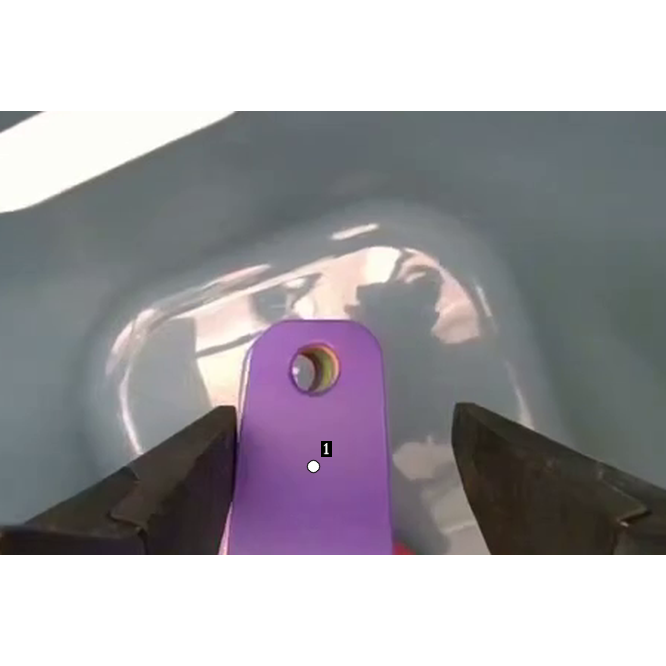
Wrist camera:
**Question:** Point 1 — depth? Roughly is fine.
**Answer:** About 0.10m

